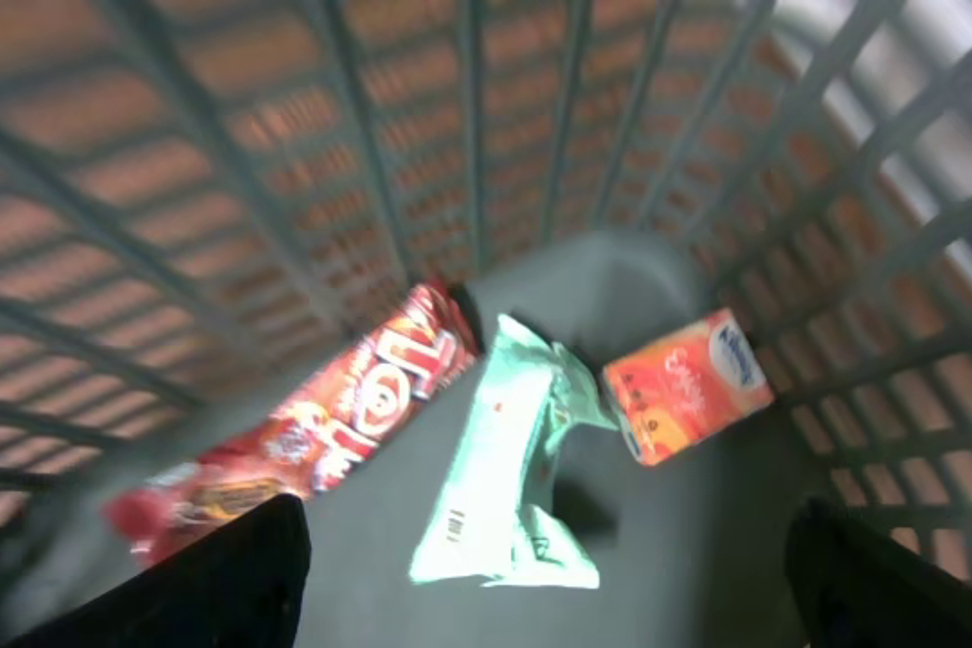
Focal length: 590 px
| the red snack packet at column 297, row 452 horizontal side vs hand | left |
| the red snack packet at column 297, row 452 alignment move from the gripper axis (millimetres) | 110 to the left and 94 down |
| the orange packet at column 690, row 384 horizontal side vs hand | right |
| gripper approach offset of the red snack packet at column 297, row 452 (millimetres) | 138 |
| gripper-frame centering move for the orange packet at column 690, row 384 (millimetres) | 70 to the right and 75 down |
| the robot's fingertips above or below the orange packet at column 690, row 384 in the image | below |
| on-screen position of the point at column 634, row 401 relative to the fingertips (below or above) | above |
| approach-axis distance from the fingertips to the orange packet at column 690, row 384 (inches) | 6.6 |
